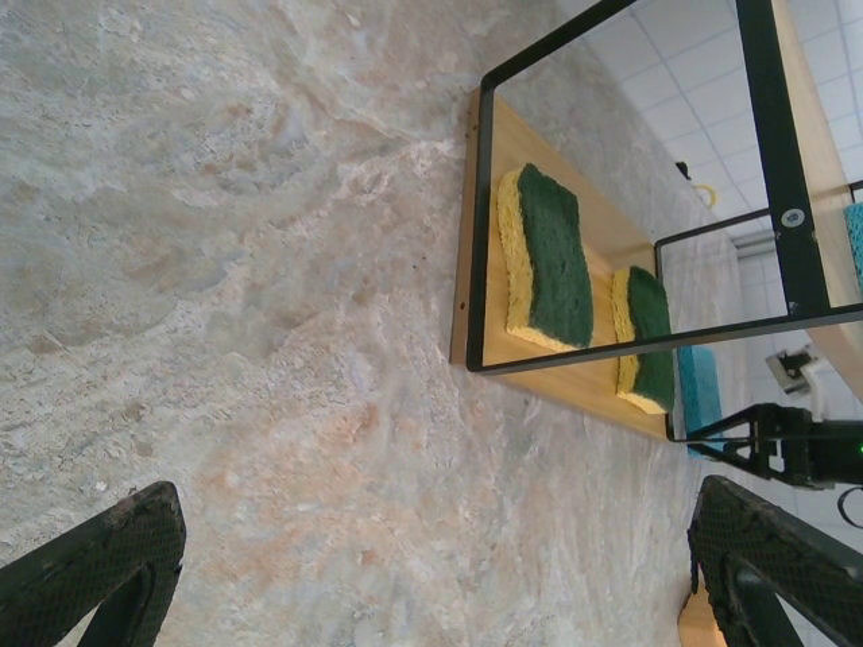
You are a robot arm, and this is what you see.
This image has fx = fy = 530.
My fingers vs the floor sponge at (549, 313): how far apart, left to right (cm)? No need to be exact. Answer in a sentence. Laterally, the floor sponge at (549, 313) lies away from the gripper tips by 7cm to the right.
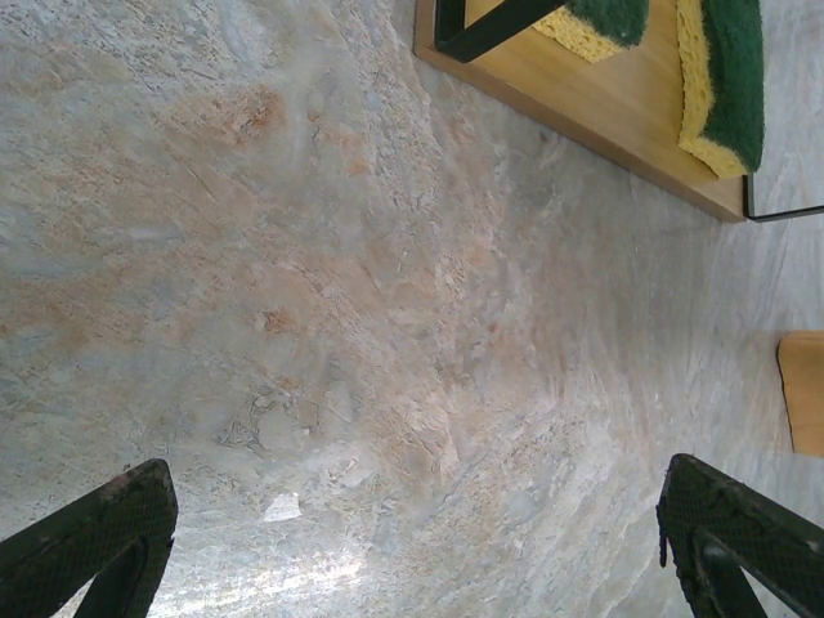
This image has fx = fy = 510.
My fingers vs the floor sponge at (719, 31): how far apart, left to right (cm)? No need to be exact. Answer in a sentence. Laterally, the floor sponge at (719, 31) lies away from the gripper tips by 17cm to the right.
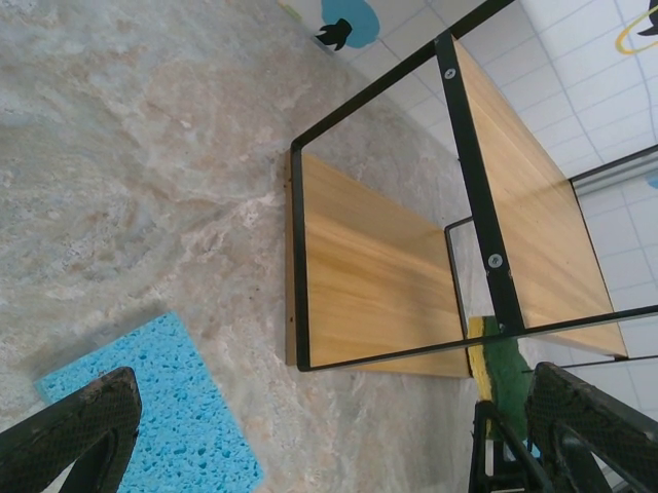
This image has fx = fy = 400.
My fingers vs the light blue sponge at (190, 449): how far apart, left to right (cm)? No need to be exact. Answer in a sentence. Laterally, the light blue sponge at (190, 449) lies away from the gripper tips by 8cm to the left.
